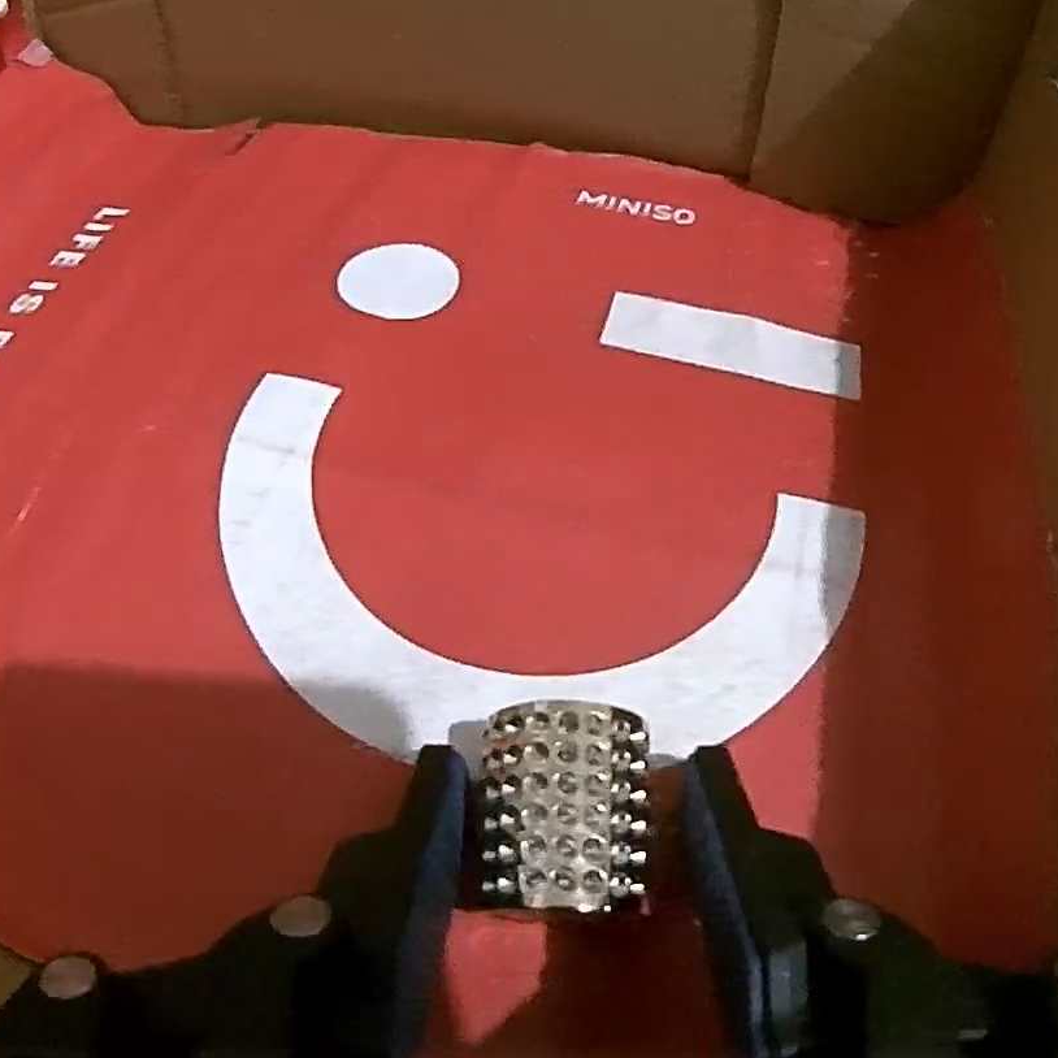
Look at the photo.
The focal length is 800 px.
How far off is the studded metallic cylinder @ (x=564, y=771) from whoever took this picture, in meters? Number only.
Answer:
0.110
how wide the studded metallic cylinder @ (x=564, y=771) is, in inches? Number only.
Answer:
0.9
